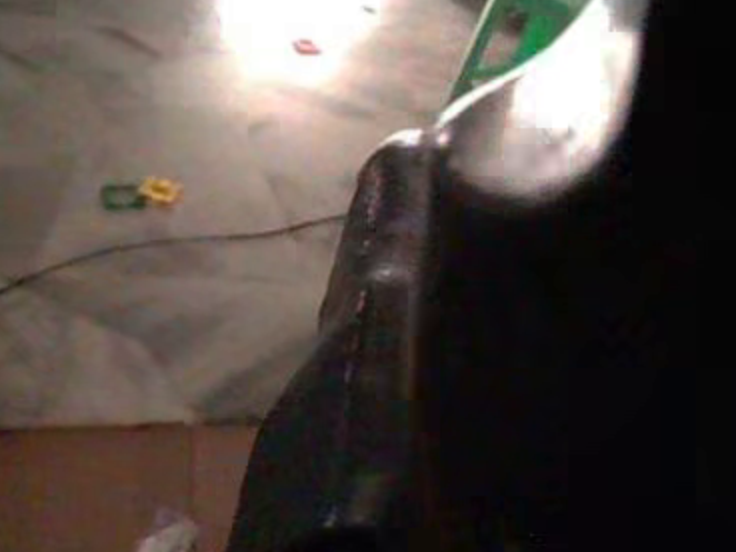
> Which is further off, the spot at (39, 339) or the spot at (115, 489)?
The spot at (39, 339).
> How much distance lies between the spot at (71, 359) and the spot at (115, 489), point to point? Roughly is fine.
Approx. 22 centimetres.
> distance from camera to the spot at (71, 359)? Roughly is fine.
Approx. 117 centimetres.
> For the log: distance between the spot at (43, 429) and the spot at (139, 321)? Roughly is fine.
Approx. 22 centimetres.
